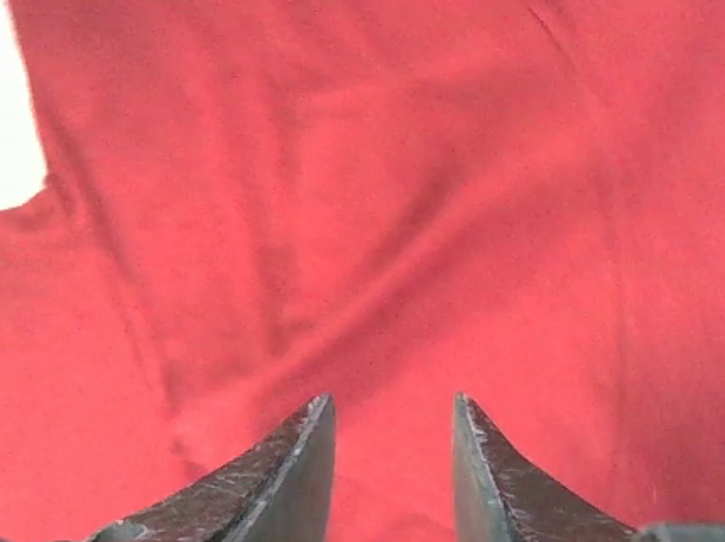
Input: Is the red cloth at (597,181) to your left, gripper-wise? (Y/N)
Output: N
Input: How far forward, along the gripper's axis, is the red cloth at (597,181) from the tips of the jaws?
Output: 4.3 inches
